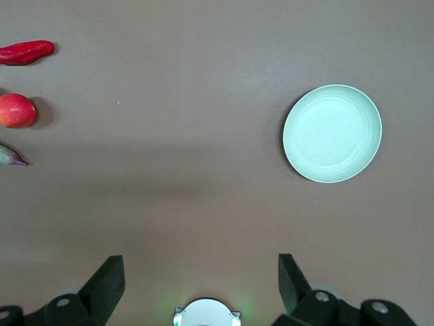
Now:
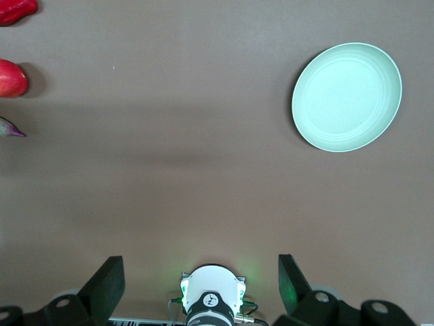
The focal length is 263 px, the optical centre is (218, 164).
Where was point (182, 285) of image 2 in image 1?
[175, 321]
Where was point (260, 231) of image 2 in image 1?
[255, 262]
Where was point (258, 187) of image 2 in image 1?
[252, 217]
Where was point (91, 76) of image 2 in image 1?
[96, 110]
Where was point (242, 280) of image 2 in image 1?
[237, 315]
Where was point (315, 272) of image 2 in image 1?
hidden
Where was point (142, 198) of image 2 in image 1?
[138, 228]
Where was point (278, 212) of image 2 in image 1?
[272, 243]
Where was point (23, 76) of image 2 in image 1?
[33, 109]
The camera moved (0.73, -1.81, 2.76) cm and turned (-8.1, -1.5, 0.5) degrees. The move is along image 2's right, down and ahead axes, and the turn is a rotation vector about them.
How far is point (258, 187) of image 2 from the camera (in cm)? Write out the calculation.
Match in image 1: (252, 217)
Lens distortion: small
Corrected for the turn = (252, 217) rotated by (8.1, 1.5, -0.5) degrees = (259, 179)
Parallax in y = 179 - 187 = -8 px, too small to triangulate
Depth ≈ 65.5 cm
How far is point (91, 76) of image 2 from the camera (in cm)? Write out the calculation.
Match in image 1: (96, 110)
Lens distortion: small
Corrected for the turn = (96, 110) rotated by (8.1, 1.5, -0.5) degrees = (99, 72)
Parallax in x = 99 - 91 = 8 px, too small to triangulate
Depth ≈ 57.5 cm
